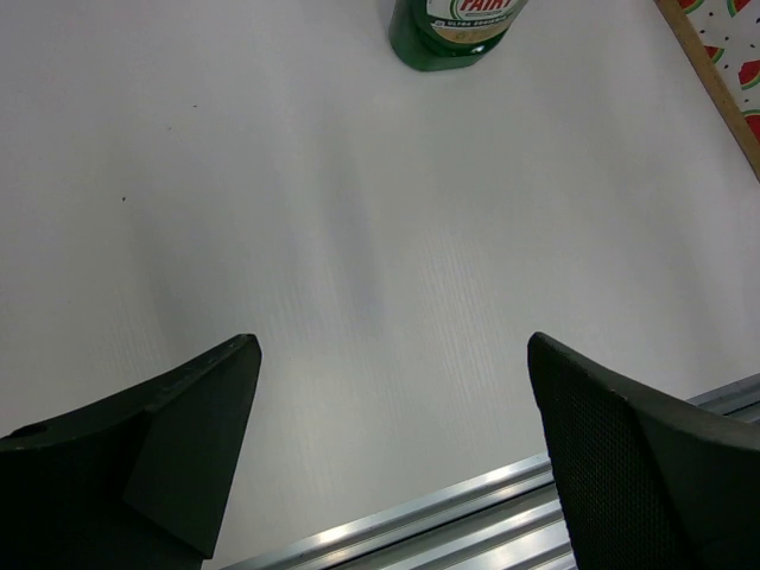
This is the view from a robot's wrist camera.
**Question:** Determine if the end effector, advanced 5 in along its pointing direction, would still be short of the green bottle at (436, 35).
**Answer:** Yep.

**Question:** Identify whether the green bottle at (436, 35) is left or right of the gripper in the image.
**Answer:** Should be right.

